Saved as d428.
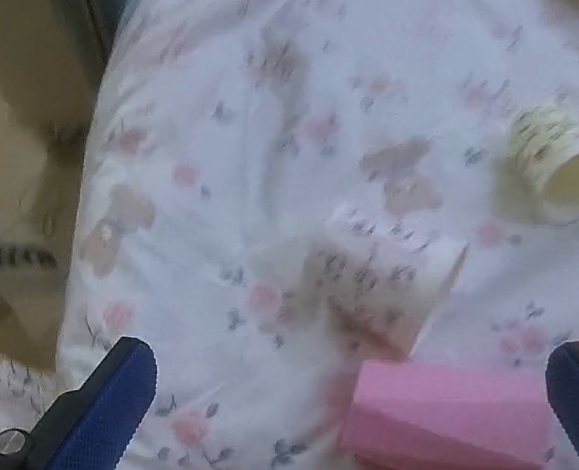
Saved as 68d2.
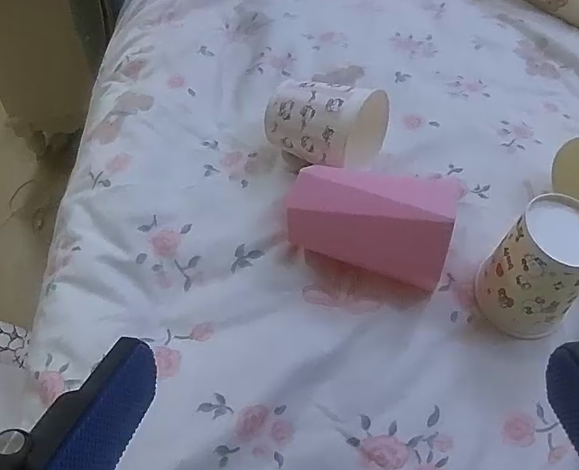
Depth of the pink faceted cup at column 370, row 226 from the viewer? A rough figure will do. 25 centimetres
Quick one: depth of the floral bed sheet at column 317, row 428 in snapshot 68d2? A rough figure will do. 23 centimetres
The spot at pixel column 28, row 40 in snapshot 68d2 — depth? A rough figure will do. 71 centimetres
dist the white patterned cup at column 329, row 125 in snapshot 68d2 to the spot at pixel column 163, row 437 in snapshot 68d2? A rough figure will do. 21 centimetres
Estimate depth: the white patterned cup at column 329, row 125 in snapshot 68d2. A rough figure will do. 29 centimetres
